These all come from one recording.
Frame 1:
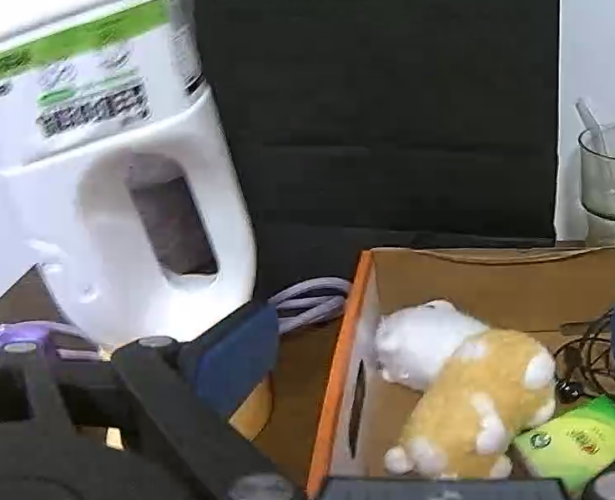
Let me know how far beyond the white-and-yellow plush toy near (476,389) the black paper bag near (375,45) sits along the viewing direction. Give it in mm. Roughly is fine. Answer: 76 mm
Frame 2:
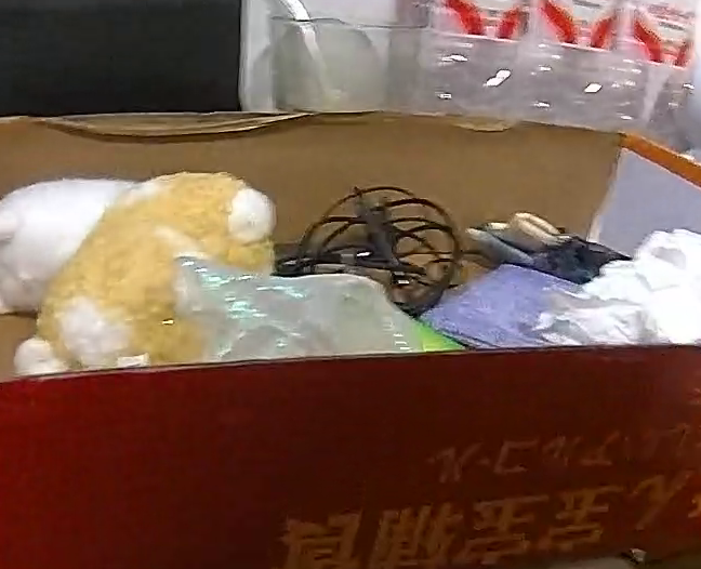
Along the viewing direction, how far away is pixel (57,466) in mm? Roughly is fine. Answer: 133 mm
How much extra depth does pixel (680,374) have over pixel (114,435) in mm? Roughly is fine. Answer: 37 mm
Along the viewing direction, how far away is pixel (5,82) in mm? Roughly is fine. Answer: 343 mm
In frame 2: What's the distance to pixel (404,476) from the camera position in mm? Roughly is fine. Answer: 159 mm
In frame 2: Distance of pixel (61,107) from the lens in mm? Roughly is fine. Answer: 352 mm
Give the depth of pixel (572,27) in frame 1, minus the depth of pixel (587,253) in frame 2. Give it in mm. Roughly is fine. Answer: 68 mm
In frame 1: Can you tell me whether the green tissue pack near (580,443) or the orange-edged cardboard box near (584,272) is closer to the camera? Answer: The green tissue pack
